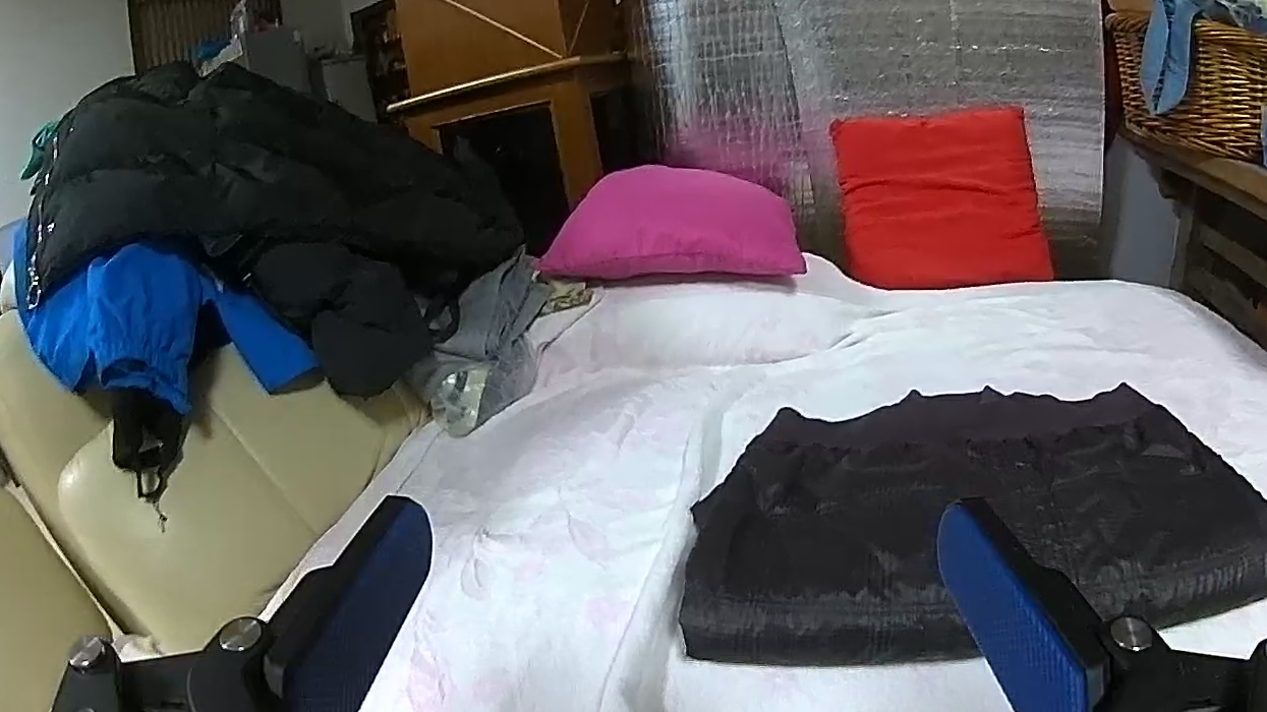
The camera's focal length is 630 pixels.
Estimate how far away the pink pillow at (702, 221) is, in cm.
98.8
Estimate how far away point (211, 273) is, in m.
0.583
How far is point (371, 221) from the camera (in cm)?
70.4
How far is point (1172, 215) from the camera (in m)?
1.079
